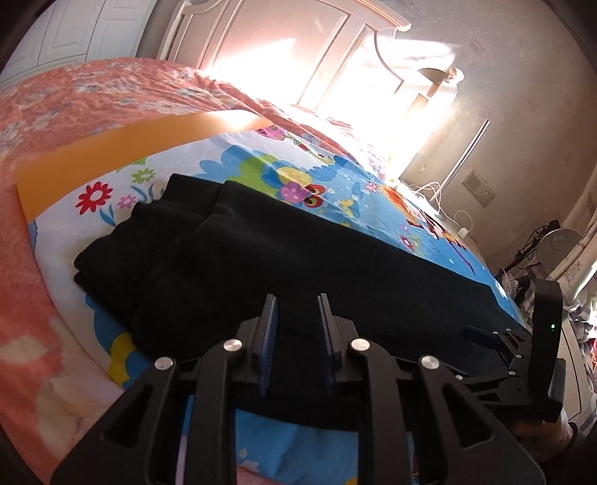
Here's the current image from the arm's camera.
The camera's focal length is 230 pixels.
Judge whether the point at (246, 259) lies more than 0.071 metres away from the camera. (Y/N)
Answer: Y.
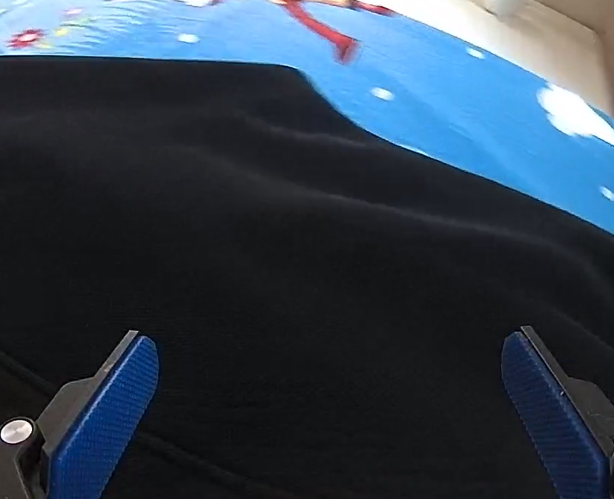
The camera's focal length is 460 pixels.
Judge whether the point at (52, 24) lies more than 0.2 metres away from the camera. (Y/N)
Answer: Y.
